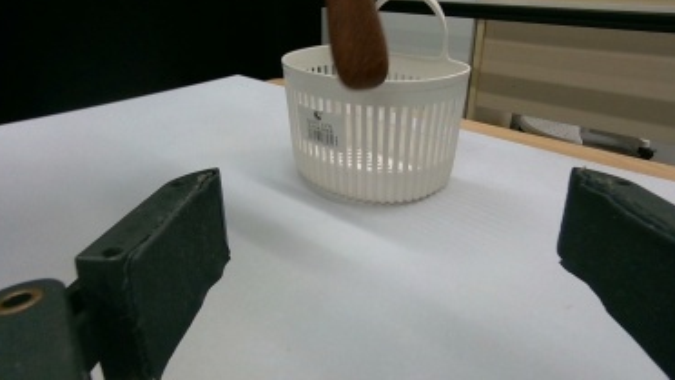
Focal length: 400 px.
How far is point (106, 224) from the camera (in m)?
0.285
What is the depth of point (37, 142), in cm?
42.1
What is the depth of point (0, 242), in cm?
26.4
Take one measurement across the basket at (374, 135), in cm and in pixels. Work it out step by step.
Real size ≈ 13.8 cm
Edge pixels: (289, 108), (464, 87)
Apparent size = √((464 − 289)² + (108 − 87)²) = 176 px
